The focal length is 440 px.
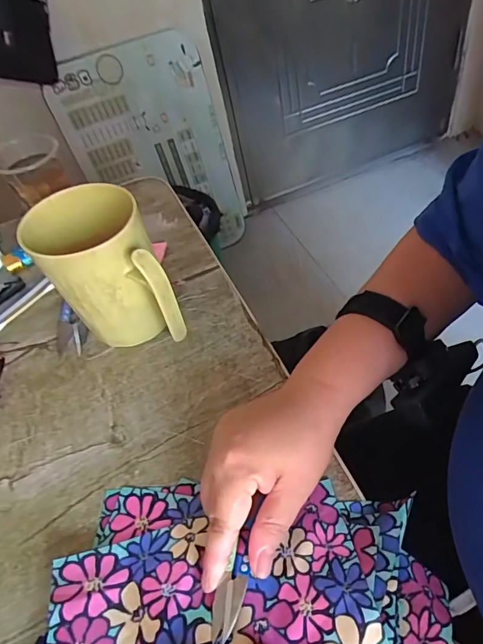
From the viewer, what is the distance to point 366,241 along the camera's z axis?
153.2 centimetres

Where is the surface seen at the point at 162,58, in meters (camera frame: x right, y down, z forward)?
(-0.180, -0.633, 1.206)

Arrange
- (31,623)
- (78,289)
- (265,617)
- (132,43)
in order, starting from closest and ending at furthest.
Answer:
1. (265,617)
2. (31,623)
3. (78,289)
4. (132,43)

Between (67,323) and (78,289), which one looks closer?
(78,289)

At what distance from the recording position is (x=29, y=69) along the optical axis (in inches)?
42.01

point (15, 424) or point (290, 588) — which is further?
point (15, 424)

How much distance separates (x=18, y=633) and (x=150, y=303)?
24.0 centimetres

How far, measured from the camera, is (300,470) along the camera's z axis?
0.822ft

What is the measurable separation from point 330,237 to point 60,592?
1435 mm

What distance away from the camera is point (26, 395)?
1.251 feet

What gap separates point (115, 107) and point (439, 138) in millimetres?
1303

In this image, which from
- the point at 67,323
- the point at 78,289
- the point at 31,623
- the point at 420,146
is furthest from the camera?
the point at 420,146

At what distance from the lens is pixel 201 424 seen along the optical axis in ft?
1.097

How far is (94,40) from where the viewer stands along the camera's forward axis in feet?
3.813

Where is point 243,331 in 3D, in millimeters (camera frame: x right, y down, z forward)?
(4, 11, 385)

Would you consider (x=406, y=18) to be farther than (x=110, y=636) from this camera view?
Yes

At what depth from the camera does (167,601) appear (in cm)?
24.6

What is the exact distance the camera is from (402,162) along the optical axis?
174.5 cm

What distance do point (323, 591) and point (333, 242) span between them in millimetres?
1412

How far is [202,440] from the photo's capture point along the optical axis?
1.067ft

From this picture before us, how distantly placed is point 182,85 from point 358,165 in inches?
30.63

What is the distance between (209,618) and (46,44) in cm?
118.1

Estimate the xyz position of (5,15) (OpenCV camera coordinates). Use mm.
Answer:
(-436, -569, 987)
